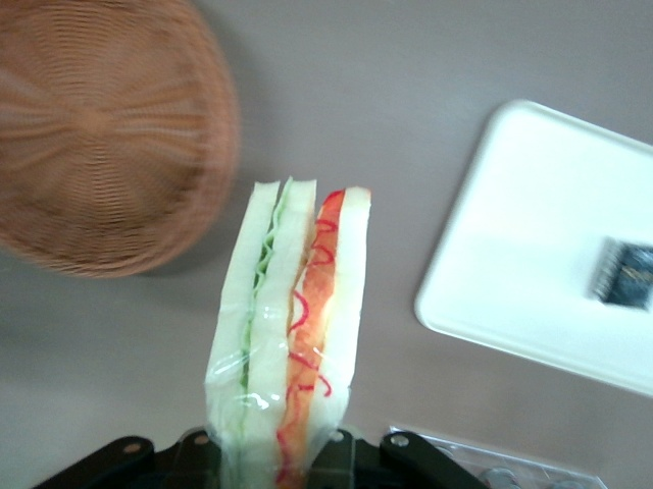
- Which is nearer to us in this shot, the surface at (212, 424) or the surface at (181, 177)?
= surface at (212, 424)
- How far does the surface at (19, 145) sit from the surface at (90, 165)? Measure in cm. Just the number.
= 6.9
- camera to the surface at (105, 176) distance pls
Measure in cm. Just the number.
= 40.5
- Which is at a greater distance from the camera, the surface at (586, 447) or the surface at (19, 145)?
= surface at (586, 447)
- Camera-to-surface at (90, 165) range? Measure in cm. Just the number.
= 40.2
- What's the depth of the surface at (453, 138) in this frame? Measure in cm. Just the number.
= 41.2
